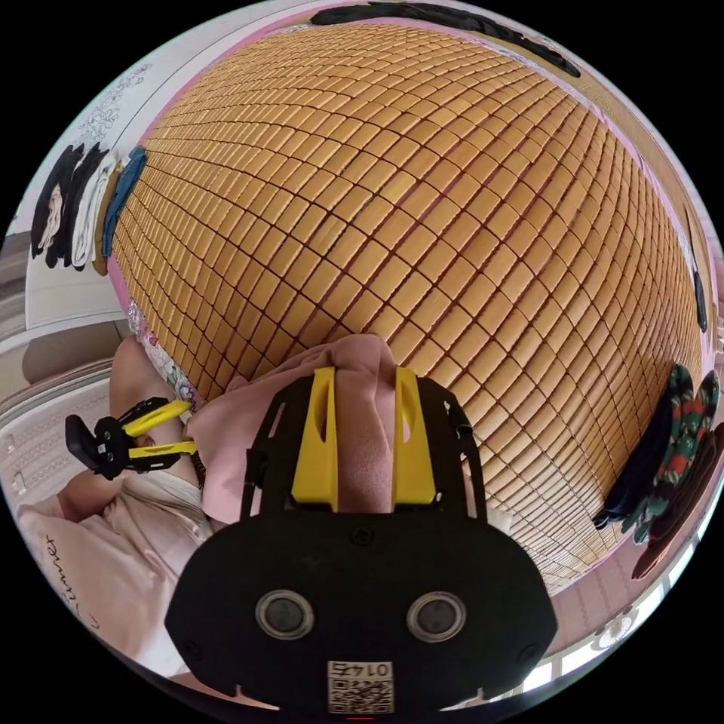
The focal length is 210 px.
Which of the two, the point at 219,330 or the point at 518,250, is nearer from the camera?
the point at 518,250

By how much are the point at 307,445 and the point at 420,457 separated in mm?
41

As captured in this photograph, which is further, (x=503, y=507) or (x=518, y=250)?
(x=503, y=507)

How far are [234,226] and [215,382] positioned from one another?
17.3cm

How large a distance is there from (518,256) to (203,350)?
33.6cm

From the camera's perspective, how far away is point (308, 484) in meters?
0.061

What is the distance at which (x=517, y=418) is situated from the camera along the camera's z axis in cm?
16.9

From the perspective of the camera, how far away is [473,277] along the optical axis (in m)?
0.149

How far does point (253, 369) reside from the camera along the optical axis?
0.196m

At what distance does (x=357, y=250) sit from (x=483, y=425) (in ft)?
0.636

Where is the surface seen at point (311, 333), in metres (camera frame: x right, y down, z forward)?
(-0.045, -0.031, 0.177)

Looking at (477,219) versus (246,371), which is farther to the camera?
(246,371)

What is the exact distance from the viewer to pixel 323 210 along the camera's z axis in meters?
0.147

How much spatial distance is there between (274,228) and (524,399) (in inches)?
11.14

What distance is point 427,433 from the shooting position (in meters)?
0.077

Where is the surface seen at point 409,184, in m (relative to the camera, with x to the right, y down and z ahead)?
(0.039, -0.154, 0.133)

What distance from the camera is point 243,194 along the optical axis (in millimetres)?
152

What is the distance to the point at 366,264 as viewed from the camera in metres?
0.157

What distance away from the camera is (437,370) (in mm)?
173

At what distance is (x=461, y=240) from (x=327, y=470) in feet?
0.604

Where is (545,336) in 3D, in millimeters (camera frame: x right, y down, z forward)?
(168, -30, 148)
